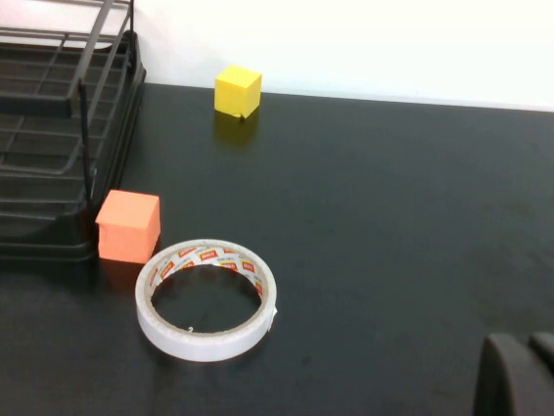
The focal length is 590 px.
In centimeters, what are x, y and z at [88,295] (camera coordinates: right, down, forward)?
(-13.1, 6.1, 41.6)

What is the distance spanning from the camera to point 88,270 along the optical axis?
43.2cm

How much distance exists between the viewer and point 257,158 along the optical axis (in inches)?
22.24

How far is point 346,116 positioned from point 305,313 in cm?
28.4

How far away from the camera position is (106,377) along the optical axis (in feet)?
1.214

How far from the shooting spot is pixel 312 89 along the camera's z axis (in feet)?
2.306

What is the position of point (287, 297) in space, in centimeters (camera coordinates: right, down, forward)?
(0.8, 6.6, 43.7)

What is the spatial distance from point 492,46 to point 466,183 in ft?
0.647

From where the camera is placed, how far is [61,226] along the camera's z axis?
0.420 m

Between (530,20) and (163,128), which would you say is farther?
(530,20)

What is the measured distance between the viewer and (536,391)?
9.1 centimetres

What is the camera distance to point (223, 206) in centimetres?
50.6

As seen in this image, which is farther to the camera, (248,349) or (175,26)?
(175,26)

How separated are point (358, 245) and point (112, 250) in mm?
195

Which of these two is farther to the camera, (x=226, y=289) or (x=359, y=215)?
(x=359, y=215)

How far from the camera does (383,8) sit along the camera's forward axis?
2.105 ft

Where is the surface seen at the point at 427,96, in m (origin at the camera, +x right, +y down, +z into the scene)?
(0.181, -0.134, 0.717)

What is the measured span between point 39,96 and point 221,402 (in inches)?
8.35

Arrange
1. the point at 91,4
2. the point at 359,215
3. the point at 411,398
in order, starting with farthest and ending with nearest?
the point at 91,4, the point at 359,215, the point at 411,398

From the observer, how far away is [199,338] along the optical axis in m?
0.377

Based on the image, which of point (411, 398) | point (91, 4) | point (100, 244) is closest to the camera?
point (411, 398)

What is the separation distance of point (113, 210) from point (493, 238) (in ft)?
1.057

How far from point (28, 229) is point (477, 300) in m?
0.337
